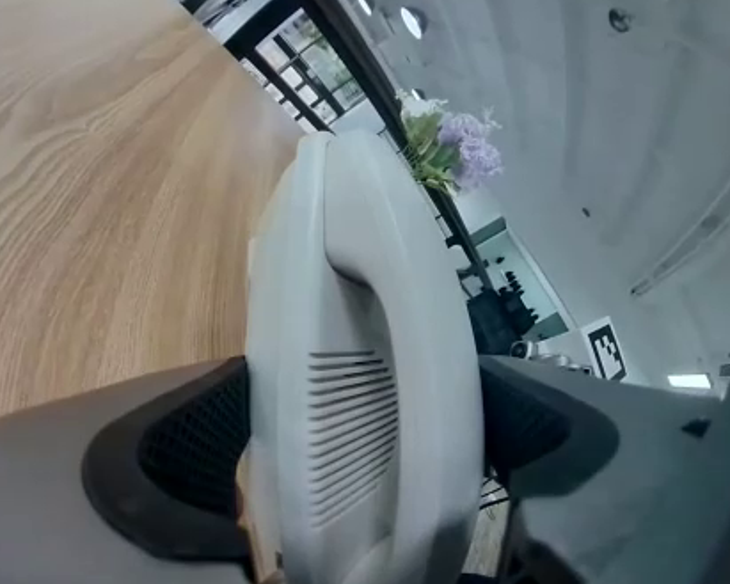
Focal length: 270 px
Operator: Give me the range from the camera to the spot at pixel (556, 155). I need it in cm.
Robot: Close to 374.5 centimetres.
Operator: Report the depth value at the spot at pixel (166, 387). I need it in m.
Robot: 0.079 metres from the camera.
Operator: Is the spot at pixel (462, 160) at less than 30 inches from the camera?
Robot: Yes
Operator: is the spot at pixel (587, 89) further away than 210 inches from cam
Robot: No
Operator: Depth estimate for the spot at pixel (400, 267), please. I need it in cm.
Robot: Approximately 8.9 centimetres.
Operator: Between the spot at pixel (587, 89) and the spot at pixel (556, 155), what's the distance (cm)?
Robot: 163.2 centimetres
